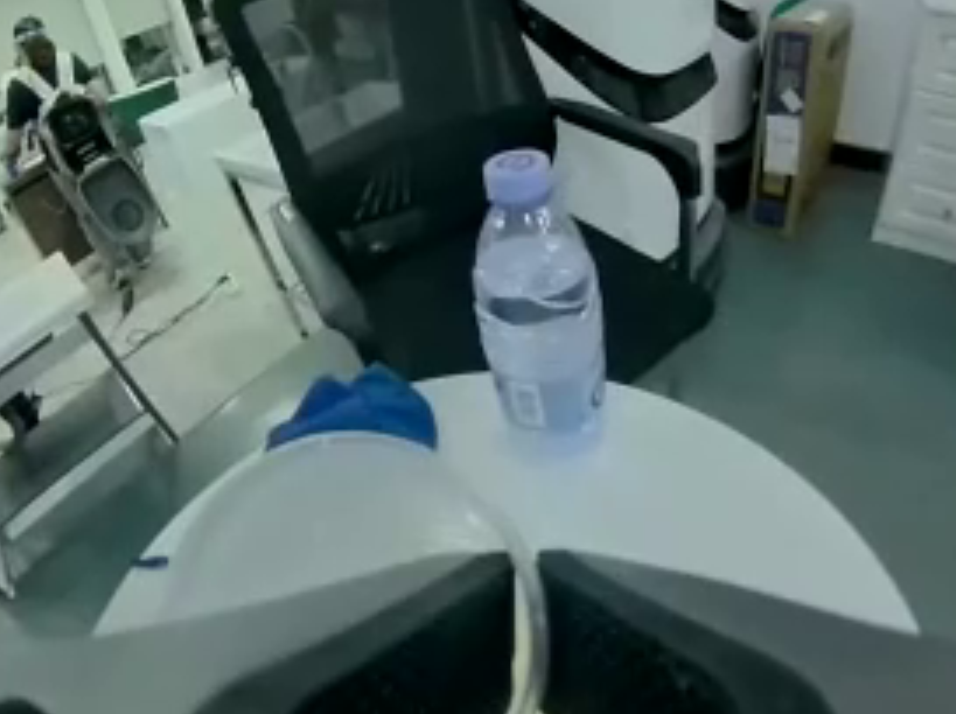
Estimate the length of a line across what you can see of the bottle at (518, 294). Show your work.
Physical size: about 6.3 cm
Endpoints: (474, 297), (596, 291)
Size in the image = sqrt((596 - 474)^2 + (297 - 291)^2) = 122 px
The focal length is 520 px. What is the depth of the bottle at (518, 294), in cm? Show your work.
Distance from the camera = focal length * physical size / size in the image = 520 * 6.3 / 122 = 26.9 cm
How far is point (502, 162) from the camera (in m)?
0.246
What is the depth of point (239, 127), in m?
3.255
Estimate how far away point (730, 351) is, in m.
1.242
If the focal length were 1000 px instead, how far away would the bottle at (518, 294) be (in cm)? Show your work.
Distance from the camera = focal length * physical size / size in the image = 1000 * 6.3 / 122 = 51.6 cm
